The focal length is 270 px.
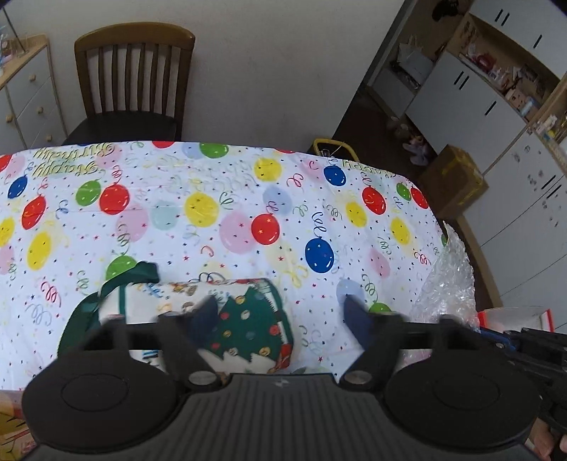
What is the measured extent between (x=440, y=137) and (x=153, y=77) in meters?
2.088

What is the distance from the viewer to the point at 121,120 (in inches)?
30.34

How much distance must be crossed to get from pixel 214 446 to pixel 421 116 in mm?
2549

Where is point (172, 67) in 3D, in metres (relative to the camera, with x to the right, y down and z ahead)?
(-0.366, -0.570, 0.712)

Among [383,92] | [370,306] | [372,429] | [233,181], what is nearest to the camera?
[372,429]

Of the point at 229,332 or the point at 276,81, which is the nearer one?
the point at 229,332

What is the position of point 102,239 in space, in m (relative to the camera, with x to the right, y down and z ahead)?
(-0.200, 0.003, 0.251)

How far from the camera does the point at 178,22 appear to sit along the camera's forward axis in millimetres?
618

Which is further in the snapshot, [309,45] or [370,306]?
[309,45]

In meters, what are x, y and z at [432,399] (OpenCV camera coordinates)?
(0.035, 0.038, 0.046)

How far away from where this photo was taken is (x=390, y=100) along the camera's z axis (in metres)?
2.303

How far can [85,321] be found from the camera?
16.9cm

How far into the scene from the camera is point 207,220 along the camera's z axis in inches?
11.92

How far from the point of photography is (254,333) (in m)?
0.188

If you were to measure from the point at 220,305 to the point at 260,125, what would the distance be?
107.7 cm

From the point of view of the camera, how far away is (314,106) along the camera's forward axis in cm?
108.2

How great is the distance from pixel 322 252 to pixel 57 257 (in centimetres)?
32.1

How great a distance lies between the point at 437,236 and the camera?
0.417 m

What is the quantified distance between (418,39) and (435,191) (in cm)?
174.0

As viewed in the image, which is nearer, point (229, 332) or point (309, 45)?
point (229, 332)

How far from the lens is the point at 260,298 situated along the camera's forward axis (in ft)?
0.674

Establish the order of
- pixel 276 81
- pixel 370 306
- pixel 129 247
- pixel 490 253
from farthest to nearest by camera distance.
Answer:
pixel 490 253 > pixel 276 81 > pixel 370 306 > pixel 129 247

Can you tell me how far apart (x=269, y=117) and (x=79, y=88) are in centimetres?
83.7
